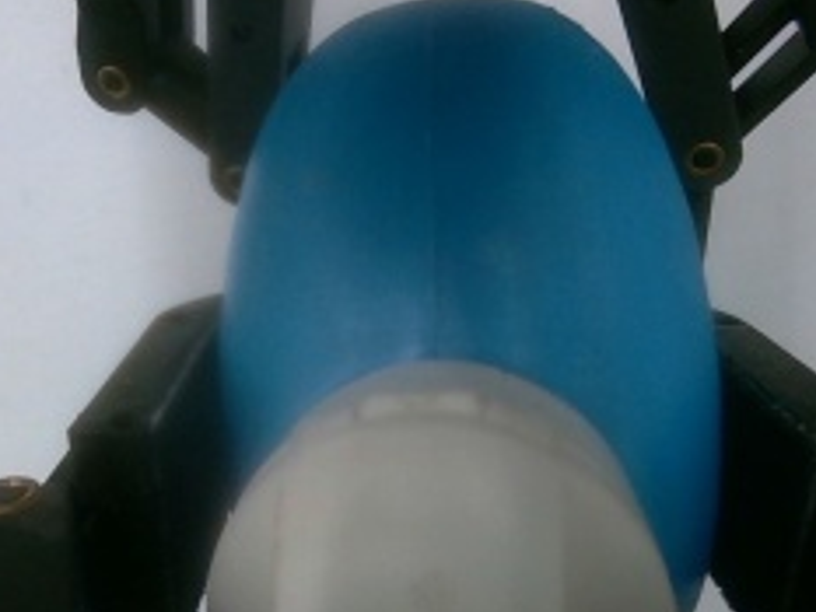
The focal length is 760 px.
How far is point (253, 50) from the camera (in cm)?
8.3
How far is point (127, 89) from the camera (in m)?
0.09
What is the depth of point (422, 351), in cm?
5.1
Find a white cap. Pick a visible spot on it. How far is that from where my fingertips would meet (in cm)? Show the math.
Where the fingertips would meet: at (433, 376), depth ≈ 11.4 cm
White cap: at (443, 610), depth ≈ 3.5 cm
Ahead = object depth - fingertip depth = 3.5 - 11.4 = -7.9 cm
Right of the fingertips ≈ -0.6 cm
Down from the fingertips ≈ 0.6 cm
Total distance = √(ahead² + right² + down²) = √((-7.9)² + (-0.6)² + 0.6²) = 7.9 cm
